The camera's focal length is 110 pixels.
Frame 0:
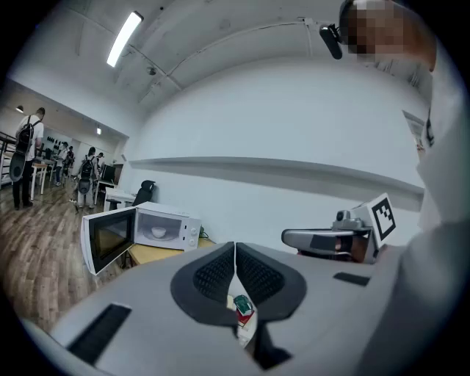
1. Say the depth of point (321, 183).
Roughly 67.4 centimeters from the viewpoint.
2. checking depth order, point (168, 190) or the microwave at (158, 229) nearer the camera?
Looks like the microwave at (158, 229).
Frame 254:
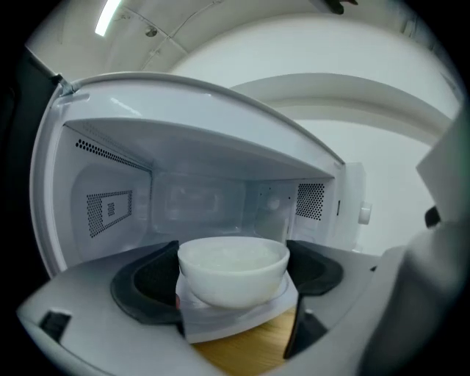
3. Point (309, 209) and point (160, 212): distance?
Best guess: 36.1 centimeters.
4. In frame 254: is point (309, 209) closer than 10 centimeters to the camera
no
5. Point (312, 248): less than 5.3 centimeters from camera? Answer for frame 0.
no
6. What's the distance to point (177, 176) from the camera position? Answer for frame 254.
Estimated at 29.7 centimeters.
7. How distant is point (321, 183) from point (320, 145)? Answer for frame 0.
Estimated: 26.3 centimeters.
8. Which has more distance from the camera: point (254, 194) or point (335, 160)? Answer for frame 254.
The more distant is point (254, 194).
